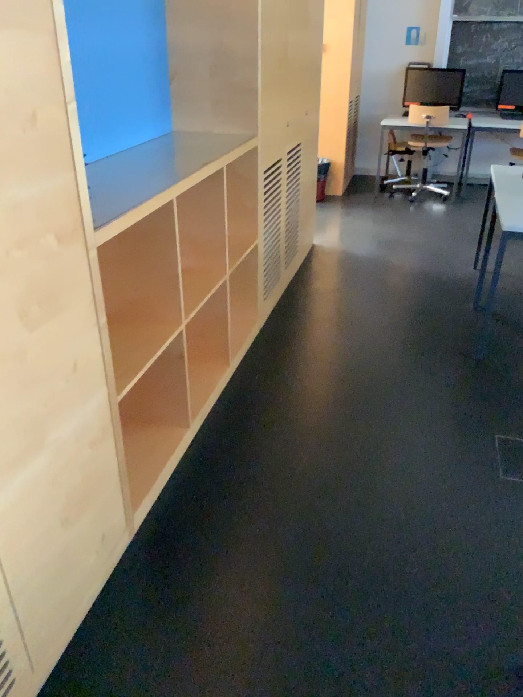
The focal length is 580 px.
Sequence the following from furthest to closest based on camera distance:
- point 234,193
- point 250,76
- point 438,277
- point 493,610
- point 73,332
point 438,277 → point 234,193 → point 250,76 → point 493,610 → point 73,332

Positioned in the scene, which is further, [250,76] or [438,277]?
[438,277]

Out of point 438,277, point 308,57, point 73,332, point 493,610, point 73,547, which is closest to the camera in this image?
point 73,332

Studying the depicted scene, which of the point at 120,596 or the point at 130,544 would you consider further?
the point at 130,544

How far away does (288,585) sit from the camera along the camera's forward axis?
1815mm

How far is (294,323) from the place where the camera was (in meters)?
3.45

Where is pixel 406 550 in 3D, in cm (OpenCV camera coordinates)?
(48, 70, 194)

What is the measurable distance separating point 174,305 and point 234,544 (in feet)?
3.14

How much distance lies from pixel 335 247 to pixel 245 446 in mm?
2604

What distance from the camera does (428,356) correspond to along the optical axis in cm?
311

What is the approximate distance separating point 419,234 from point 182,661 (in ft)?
13.5

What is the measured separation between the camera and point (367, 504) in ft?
7.00

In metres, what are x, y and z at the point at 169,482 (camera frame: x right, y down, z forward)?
(-0.35, 0.54, 2.22)

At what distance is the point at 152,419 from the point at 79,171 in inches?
50.1

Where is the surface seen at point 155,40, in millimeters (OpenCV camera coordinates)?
(-471, -1346, 2609)

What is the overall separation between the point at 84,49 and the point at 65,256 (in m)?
1.11

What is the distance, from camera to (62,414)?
1.48 metres

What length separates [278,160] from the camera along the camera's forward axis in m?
3.41

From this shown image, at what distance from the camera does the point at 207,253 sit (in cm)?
271

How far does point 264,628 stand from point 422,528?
67 centimetres

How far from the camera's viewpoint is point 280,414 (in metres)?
2.64

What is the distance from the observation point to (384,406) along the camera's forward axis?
2.70 meters

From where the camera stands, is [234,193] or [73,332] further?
[234,193]
